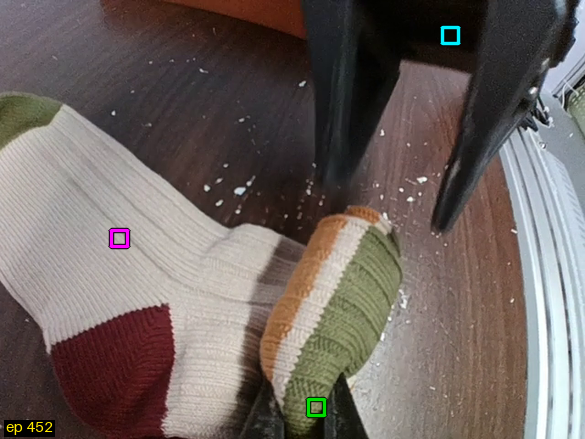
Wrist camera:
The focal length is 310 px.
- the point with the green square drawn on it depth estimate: 67mm
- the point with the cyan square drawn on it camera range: 95mm
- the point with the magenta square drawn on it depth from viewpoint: 104mm
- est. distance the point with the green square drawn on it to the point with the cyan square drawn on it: 135mm
